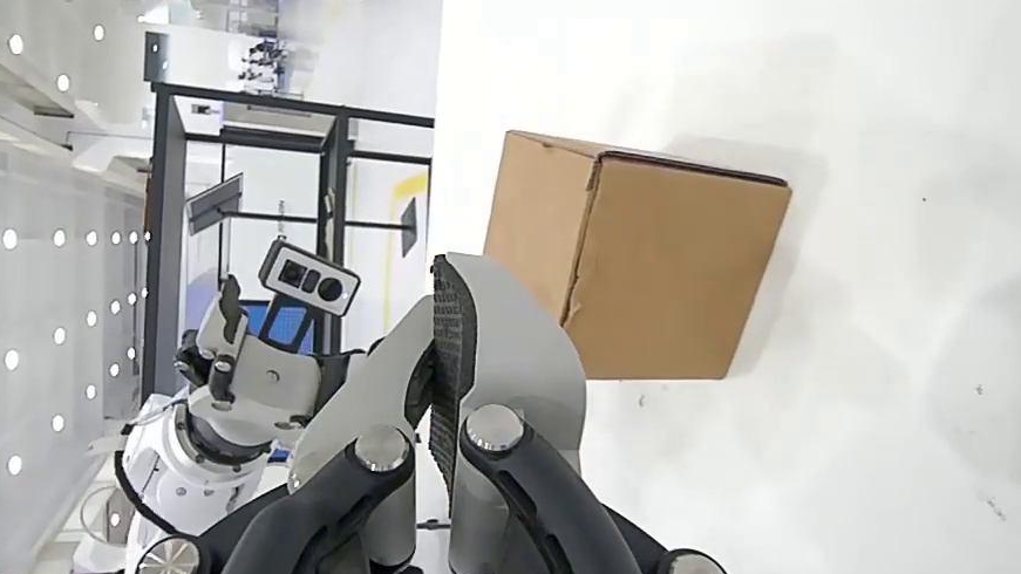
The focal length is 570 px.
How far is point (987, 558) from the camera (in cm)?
13.6
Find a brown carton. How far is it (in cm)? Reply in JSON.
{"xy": [646, 254], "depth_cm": 19.7}
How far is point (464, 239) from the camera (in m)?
0.531
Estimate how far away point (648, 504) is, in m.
0.274
